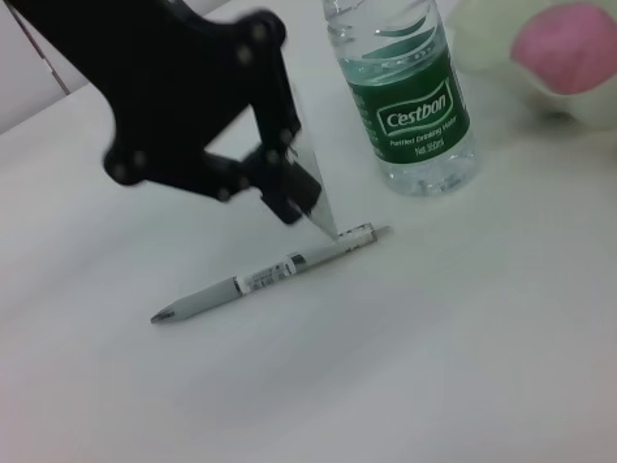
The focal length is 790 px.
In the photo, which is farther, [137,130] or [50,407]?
[50,407]

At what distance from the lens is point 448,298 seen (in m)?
0.396

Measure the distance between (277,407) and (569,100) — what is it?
0.217 metres

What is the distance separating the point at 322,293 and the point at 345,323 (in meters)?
0.031

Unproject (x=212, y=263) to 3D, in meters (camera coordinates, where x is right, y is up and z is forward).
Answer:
(-0.060, -0.020, 0.496)

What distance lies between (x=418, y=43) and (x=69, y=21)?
18.5cm

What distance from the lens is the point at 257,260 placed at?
0.481 meters

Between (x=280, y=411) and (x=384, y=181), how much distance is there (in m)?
0.174

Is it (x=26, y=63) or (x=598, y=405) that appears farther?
(x=26, y=63)

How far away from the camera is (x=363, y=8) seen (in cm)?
39.7

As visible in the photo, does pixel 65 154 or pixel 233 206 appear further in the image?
pixel 65 154

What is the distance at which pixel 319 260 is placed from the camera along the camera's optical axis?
0.453 meters

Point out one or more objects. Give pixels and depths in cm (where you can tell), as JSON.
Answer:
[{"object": "bottle", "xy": [400, 72], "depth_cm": 40.9}, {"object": "pink peach", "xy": [572, 46], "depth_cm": 43.3}, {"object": "pen", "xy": [270, 276], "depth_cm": 45.5}, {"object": "clear triangular ruler", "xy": [318, 210]}]

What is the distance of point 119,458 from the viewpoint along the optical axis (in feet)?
1.311

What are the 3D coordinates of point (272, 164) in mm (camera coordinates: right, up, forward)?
(-16, 29, 344)

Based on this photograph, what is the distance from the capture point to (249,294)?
459mm

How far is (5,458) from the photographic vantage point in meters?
0.430

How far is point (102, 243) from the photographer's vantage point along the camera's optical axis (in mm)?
563
